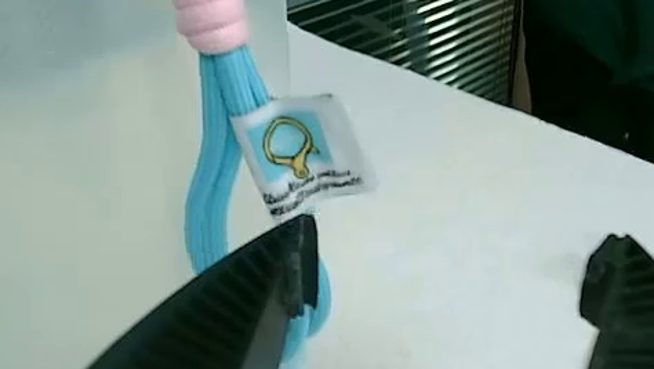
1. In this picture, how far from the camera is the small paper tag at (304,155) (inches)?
5.7 inches.
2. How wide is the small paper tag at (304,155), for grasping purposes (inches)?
1.0 inches.
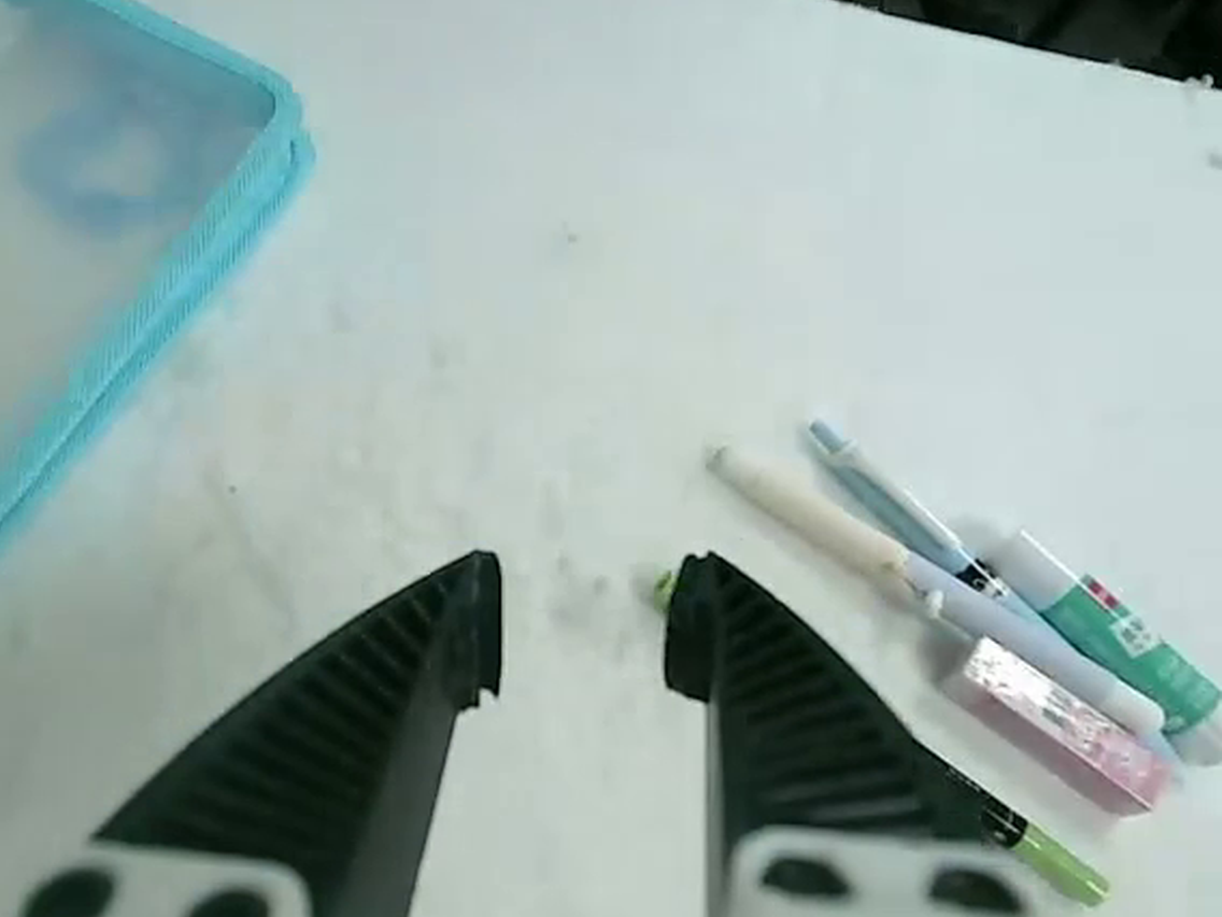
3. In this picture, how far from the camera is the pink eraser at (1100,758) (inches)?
10.8 inches.
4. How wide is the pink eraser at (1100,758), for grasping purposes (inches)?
0.9 inches.
